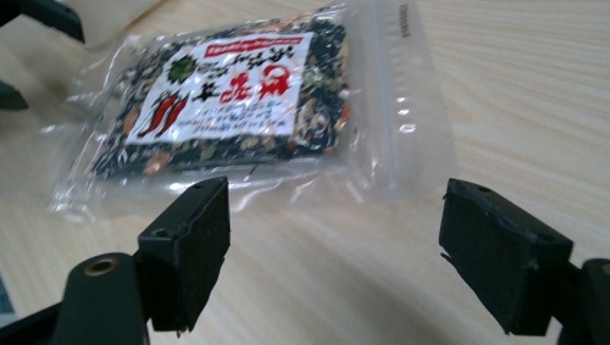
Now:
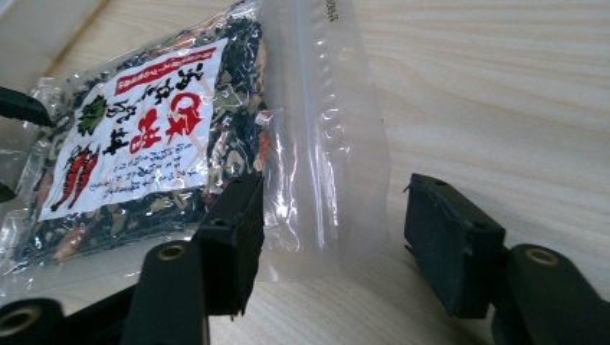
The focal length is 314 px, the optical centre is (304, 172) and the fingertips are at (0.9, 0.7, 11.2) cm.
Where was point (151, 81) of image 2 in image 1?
[241, 52]
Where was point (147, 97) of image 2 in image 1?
[238, 63]
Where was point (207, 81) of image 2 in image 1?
[297, 60]
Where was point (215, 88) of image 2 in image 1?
[303, 66]
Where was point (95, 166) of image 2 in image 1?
[184, 108]
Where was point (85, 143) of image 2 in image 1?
[174, 89]
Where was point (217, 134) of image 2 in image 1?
[305, 99]
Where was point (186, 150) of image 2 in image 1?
[276, 106]
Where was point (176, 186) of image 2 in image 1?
[265, 131]
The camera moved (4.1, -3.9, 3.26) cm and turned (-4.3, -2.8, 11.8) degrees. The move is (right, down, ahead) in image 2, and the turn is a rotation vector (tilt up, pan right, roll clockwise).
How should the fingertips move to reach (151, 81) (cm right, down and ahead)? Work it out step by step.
Match in image 1: (241, 52)
Lens distortion: small
Without the rotation = (241, 52) rotated by (4.3, 2.8, -11.8) degrees = (229, 40)
Parallax in x = 229 − 151 = 78 px
Pixels from centre = 229 − 304 = -75 px
Depth = (focal length × move right − pixels from centre × move ahead) ÷ parallax = (314 × 4.1 − (-75) × 3.26) ÷ 78 = (1287.4 − (-244.5)) ÷ 78 = 1531.9 ÷ 78 = 19.6 cm
Right of the camera = (x − centre x) × depth ÷ focal length = (151 − 304) × 19.6 ÷ 314 = -9.6 cm
Down from the camera = (y − centre y) × depth ÷ focal length = (81 − 172) × 19.6 ÷ 314 = -5.7 cm
From the fingertips = (right, down, depth) − fingertips = (-9.6, -5.7, 19.6) − (0.9, 0.7, 11.2) = (-10.5, -6.4, 8.4) cm
Between the fingers? no
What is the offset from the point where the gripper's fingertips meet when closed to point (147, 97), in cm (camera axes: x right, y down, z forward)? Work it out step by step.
Match in image 1: (238, 63)
Lens distortion: small
Without the rotation = (238, 63) rotated by (4.3, 2.8, -11.8) degrees = (229, 52)
Parallax in x = 229 − 147 = 82 px
Pixels from centre = 229 − 304 = -75 px
Depth = (focal length × move right − pixels from centre × move ahead) ÷ parallax = (314 × 4.1 − (-75) × 3.26) ÷ 82 = (1287.4 − (-244.5)) ÷ 82 = 1531.9 ÷ 82 = 18.7 cm
Right of the camera = (x − centre x) × depth ÷ focal length = (147 − 304) × 18.7 ÷ 314 = -9.3 cm
Down from the camera = (y − centre y) × depth ÷ focal length = (97 − 172) × 18.7 ÷ 314 = -4.5 cm
From the fingertips = (right, down, depth) − fingertips = (-9.3, -4.5, 18.7) − (0.9, 0.7, 11.2) = (-10.2, -5.2, 7.5) cm
Between the fingers? no
